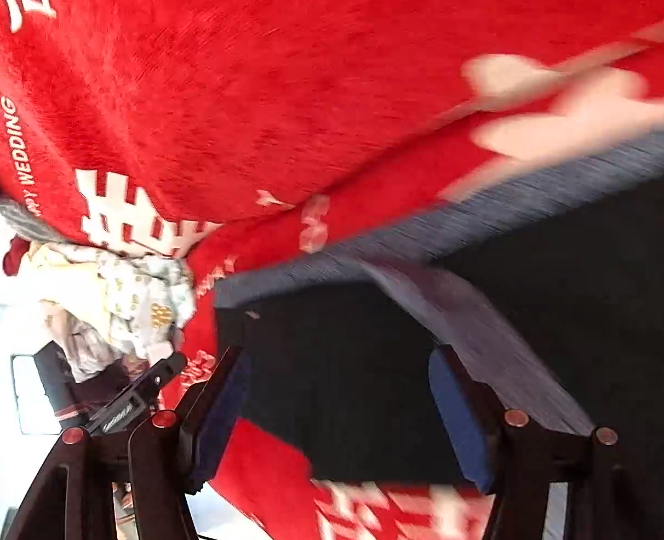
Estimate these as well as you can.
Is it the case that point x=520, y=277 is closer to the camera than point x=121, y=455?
No
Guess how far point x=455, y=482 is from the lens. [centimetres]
16.4 centimeters
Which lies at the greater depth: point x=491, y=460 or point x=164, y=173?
Point x=164, y=173
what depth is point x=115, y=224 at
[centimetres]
48.9 centimeters
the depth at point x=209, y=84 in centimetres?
17.1 centimeters
